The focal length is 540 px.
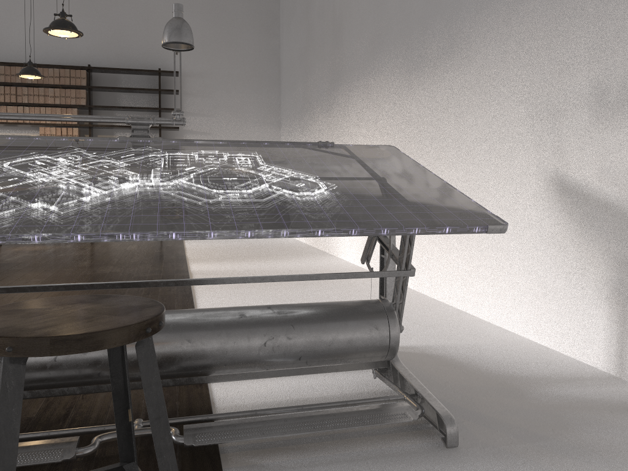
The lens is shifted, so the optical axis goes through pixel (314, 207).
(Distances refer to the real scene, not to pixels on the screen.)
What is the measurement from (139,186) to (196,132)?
7000 mm

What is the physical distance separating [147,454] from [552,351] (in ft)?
5.88

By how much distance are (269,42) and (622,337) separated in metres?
7.48

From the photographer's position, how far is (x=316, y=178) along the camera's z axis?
1.81 m

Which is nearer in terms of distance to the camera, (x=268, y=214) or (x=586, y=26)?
(x=268, y=214)

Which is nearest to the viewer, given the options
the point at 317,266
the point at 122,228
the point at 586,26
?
the point at 122,228

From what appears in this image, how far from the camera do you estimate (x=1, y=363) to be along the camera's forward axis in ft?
2.56

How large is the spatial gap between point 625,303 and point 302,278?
4.29ft

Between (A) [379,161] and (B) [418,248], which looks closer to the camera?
(A) [379,161]

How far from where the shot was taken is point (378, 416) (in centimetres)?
155

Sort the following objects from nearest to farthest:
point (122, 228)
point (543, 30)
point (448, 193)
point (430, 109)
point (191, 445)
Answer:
1. point (122, 228)
2. point (191, 445)
3. point (448, 193)
4. point (543, 30)
5. point (430, 109)

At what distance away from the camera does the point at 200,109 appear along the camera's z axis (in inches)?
330

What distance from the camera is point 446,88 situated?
11.1 ft

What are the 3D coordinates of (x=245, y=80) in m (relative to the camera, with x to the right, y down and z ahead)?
(-1.08, -2.00, 8.54)

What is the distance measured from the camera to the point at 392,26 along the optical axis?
13.9 feet

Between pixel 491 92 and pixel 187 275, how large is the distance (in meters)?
2.80

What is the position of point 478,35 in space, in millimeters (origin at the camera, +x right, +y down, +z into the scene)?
(920, -960, 3044)

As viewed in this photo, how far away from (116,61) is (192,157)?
6.91 meters

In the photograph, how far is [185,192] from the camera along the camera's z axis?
158cm

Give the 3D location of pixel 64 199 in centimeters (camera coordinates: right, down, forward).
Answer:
(-67, -2, 145)

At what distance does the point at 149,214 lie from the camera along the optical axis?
140 cm

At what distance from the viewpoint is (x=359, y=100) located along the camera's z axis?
500 centimetres

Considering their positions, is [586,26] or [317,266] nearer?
[586,26]
